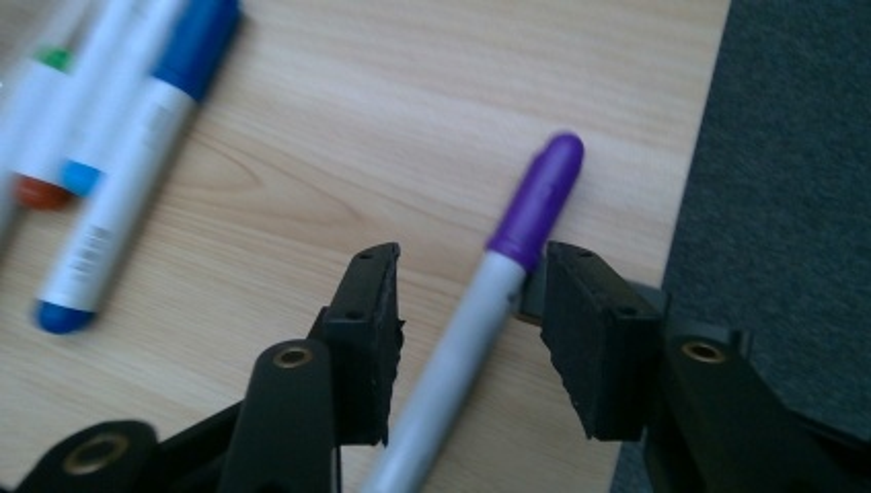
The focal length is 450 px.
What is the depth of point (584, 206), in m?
0.152
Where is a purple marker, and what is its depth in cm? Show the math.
Pixel: (516, 245)
Endpoints: (459, 308), (499, 328)
Size in the image = sqrt((499 - 459)**2 + (328 - 308)**2) = 45 px
True size ~ 1.4 cm
Distance = focal length * true size / size in the image = 450 * 1.4 / 45 = 14.0 cm
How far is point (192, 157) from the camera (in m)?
0.163
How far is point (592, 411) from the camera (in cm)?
7.5
